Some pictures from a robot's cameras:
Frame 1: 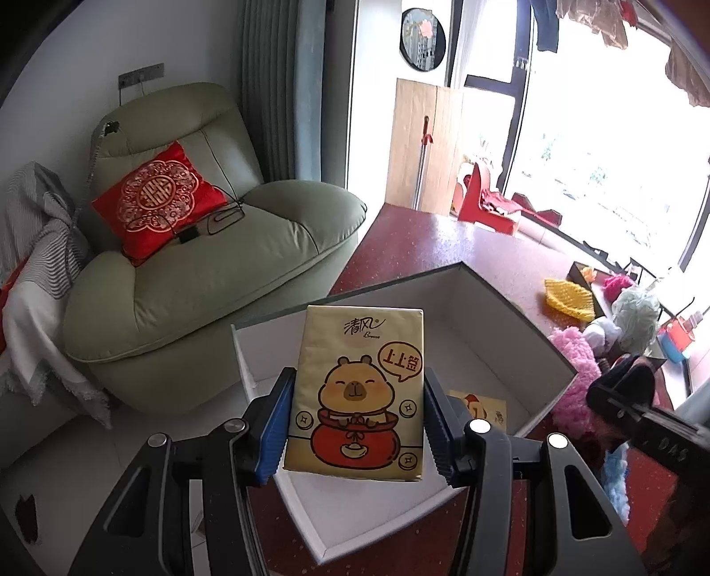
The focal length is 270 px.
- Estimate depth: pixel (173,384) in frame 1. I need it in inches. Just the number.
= 22.7
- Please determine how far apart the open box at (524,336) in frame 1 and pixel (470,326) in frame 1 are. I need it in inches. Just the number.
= 3.3
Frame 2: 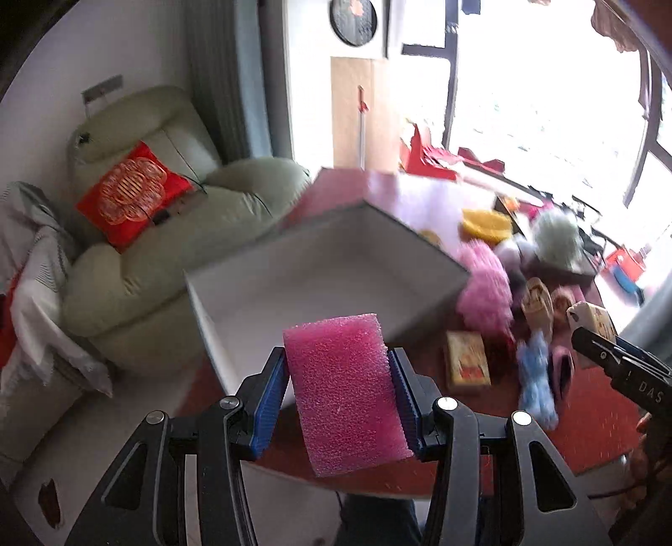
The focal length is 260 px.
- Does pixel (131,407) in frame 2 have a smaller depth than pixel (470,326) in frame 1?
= nope
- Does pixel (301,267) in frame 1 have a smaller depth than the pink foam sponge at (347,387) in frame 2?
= nope
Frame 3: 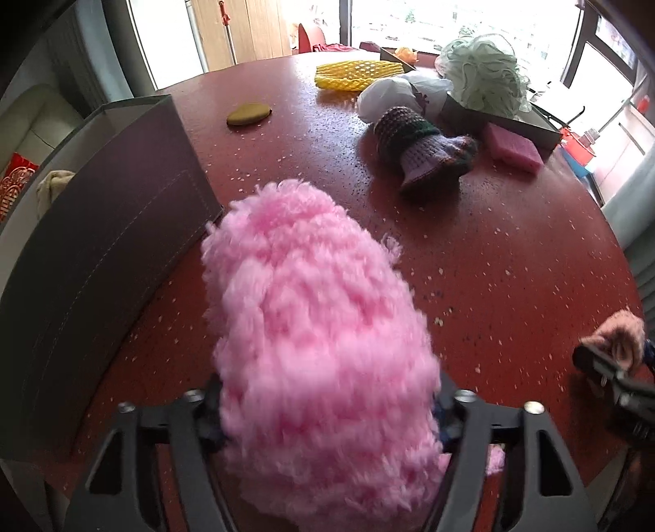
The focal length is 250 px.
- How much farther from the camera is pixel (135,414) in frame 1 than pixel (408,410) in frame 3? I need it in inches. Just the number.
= 22.6
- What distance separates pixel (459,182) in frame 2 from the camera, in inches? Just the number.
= 57.4
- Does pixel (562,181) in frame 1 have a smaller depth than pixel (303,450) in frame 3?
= nope
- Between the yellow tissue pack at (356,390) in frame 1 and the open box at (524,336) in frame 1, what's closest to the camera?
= yellow tissue pack
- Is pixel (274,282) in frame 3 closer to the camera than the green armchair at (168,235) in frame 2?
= yep
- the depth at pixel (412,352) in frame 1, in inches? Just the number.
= 4.2
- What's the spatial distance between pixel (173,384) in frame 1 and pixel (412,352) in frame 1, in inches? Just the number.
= 28.0
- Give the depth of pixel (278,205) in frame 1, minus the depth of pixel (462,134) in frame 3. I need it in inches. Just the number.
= 23.7
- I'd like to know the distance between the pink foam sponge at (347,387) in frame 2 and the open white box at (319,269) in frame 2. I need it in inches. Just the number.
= 12.6
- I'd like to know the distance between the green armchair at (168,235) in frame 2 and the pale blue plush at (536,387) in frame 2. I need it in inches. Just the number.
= 35.6
